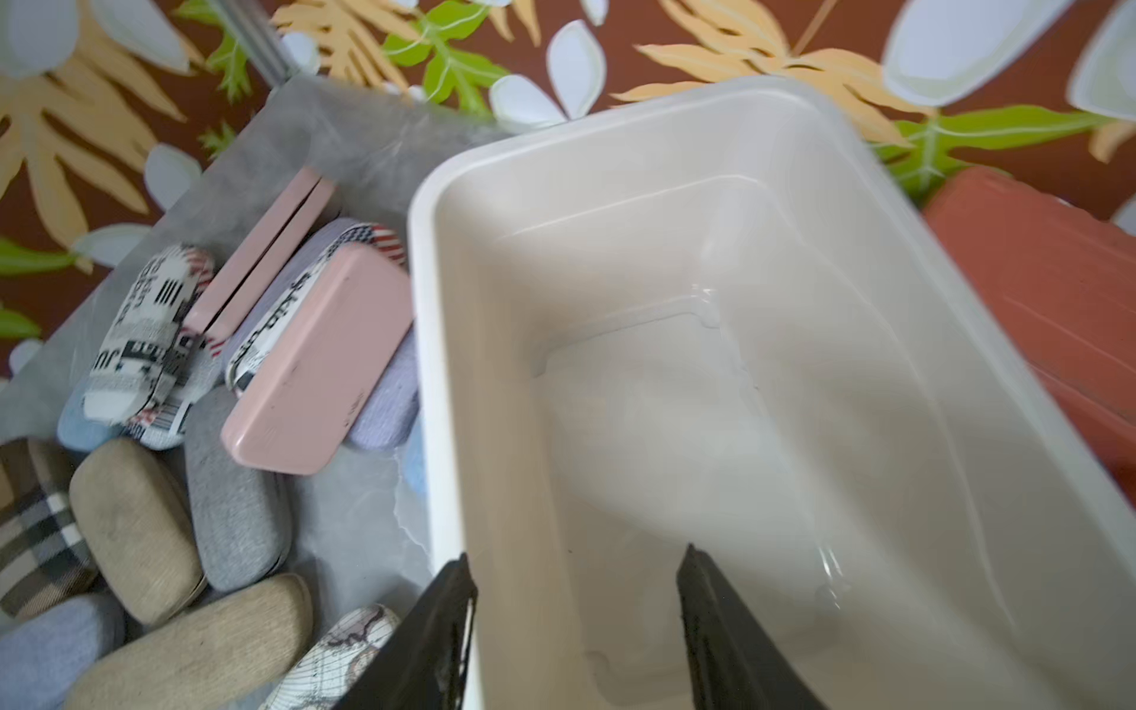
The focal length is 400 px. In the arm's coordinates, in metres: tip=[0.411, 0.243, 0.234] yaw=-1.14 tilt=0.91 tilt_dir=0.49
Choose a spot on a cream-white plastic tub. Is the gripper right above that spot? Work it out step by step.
Cream-white plastic tub: at (425, 308)
Spot straight below the gripper: (591, 566)
Offset right in the image ≈ -0.070 m
Offset up in the image ≈ 0.103 m
Image right, in the arm's axes = (cos(yaw), sin(yaw)) = (cos(-1.14), sin(-1.14)) = (0.418, -0.909)
Image up, in the arm's axes = (-sin(yaw), cos(yaw)) = (0.909, 0.418)
Move = offset right × image right + offset up × image up = -0.070 × (0.418, -0.909) + 0.103 × (0.909, 0.418) = (0.064, 0.107) m
Target = tip + move = (0.411, 0.243) + (0.064, 0.107) = (0.475, 0.350) m
Length of the move = √(0.064² + 0.107²) = 0.125 m
Lined up (within 0.02 m)? 0.125 ≥ 0.02, so no
